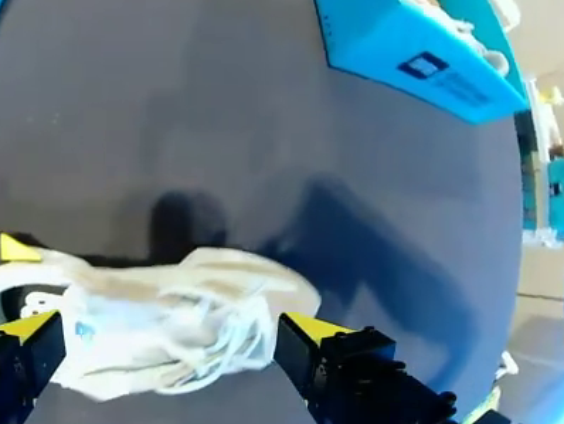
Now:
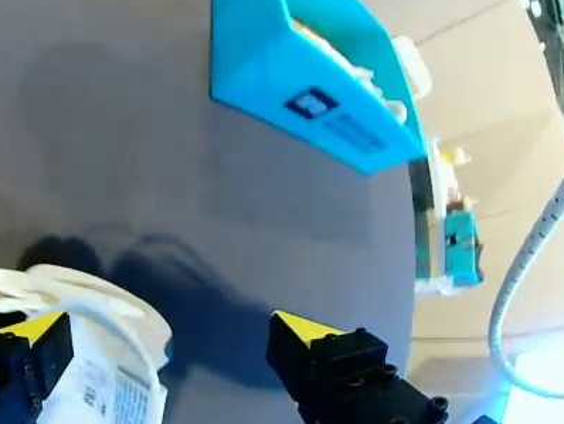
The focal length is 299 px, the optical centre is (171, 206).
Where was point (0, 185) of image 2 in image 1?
[145, 180]
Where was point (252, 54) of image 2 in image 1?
[364, 23]
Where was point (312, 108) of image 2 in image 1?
[424, 69]
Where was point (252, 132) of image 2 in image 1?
[371, 96]
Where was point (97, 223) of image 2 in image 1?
[242, 204]
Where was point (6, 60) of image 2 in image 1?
[120, 57]
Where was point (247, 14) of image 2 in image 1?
out of view
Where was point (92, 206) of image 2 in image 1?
[236, 189]
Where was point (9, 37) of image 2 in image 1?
[115, 33]
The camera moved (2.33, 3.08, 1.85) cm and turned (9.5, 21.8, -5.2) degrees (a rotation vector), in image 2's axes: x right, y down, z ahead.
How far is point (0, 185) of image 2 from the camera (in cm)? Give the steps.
Same point in image 1: (145, 180)
Lens distortion: too large to triangulate
Depth ≈ 22.4 cm
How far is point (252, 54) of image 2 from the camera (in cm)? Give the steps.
Same point in image 1: (364, 23)
Lens distortion: too large to triangulate
Depth ≈ 26.7 cm
